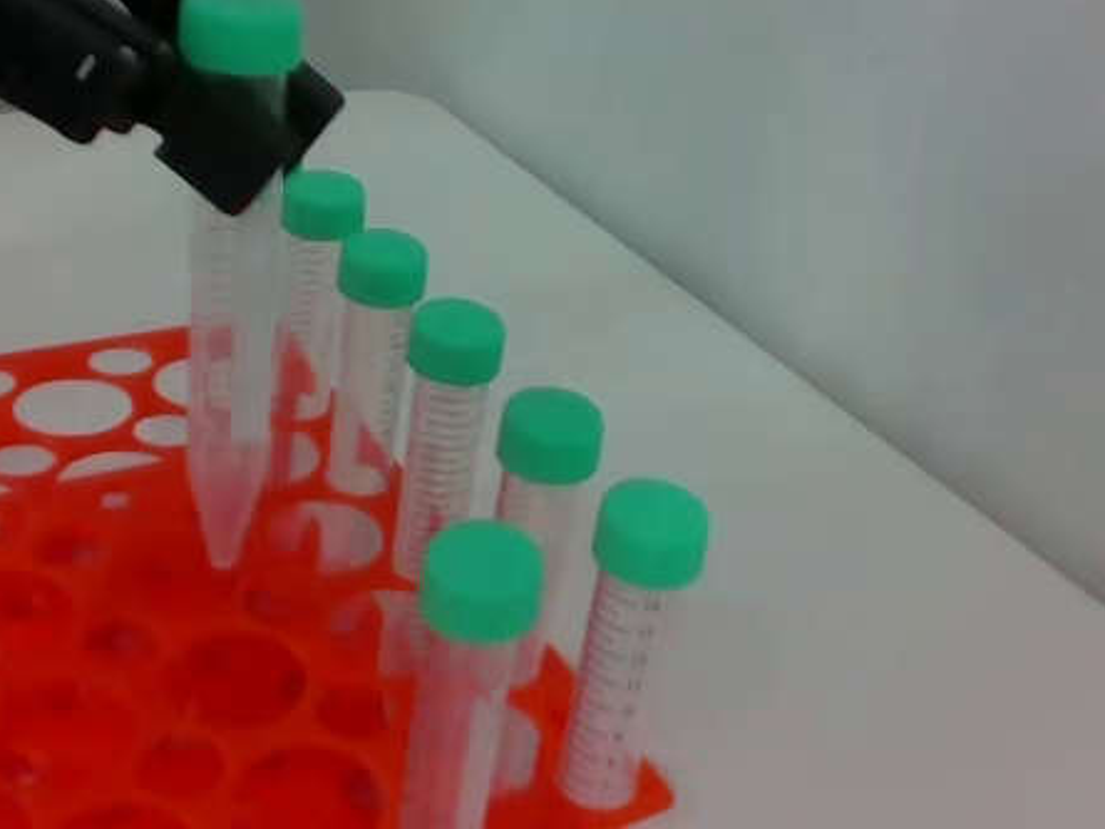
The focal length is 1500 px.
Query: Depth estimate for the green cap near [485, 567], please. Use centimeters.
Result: approx. 25.6 centimeters
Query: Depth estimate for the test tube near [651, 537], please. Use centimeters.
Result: approx. 28.0 centimeters
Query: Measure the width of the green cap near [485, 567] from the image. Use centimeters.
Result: approx. 2.0 centimeters
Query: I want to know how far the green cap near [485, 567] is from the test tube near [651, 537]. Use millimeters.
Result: approx. 38 millimeters
